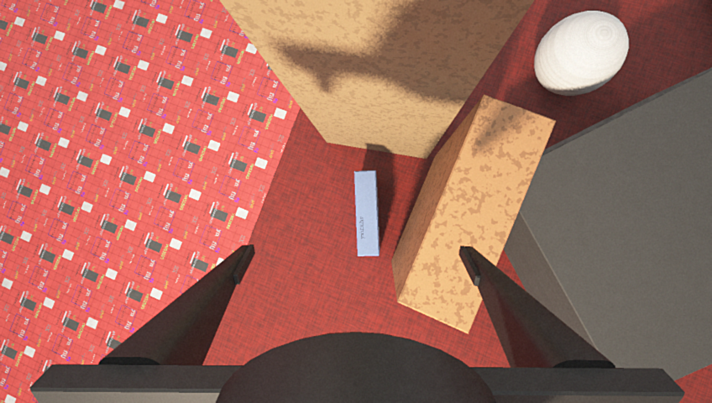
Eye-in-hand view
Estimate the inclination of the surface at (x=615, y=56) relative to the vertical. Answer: roughly 53 degrees
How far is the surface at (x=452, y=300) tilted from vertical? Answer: roughly 90 degrees
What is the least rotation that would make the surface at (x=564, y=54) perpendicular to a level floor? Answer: roughly 40 degrees
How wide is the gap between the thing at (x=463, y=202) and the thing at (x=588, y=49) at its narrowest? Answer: roughly 9.4 cm
